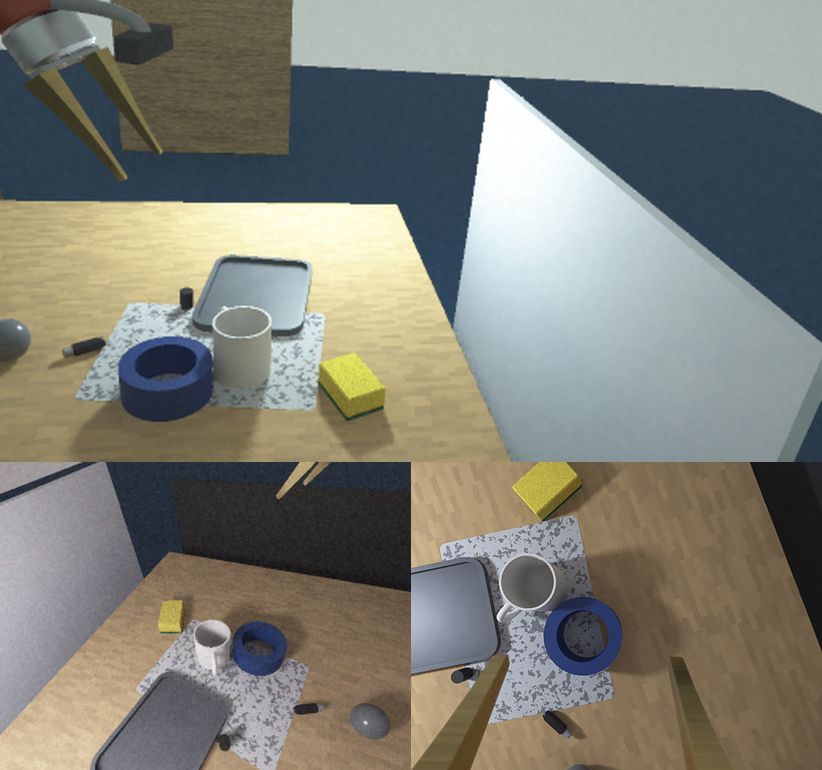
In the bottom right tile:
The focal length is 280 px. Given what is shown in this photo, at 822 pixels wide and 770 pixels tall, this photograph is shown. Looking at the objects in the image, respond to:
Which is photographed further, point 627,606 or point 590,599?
point 627,606

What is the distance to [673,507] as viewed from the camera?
1.464 ft

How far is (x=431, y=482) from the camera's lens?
457 millimetres

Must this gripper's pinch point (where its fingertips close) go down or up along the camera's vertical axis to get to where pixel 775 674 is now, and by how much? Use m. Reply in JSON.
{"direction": "down", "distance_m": 0.075}

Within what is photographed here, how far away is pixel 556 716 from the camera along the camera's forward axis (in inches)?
17.40

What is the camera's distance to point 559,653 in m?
0.404

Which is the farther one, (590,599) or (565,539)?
(565,539)

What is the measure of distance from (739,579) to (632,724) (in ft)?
0.946

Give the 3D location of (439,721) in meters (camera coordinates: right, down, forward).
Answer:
(-0.292, 0.173, 0.458)

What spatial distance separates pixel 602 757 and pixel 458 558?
0.393 m

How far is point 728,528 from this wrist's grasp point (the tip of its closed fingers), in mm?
409

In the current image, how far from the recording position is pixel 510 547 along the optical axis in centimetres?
45.3

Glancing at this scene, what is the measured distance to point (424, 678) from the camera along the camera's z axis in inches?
18.06

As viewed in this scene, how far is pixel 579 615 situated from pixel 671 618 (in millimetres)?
147

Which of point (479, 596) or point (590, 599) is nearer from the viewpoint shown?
point (590, 599)

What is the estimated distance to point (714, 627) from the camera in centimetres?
44.5

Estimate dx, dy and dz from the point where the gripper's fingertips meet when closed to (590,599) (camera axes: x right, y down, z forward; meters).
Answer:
(-0.026, -0.043, 0.285)

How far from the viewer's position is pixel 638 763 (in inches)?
17.70

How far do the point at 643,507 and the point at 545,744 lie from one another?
0.415 meters

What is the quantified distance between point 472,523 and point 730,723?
528 millimetres

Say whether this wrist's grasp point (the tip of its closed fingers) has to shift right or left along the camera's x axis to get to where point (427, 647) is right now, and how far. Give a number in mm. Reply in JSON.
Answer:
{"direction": "left", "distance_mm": 297}

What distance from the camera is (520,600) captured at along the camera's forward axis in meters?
0.421

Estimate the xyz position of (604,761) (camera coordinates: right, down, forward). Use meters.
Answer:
(-0.020, 0.236, 0.451)

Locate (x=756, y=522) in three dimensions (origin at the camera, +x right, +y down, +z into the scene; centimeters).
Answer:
(22.3, -14.9, 44.3)

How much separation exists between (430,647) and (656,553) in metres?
0.397
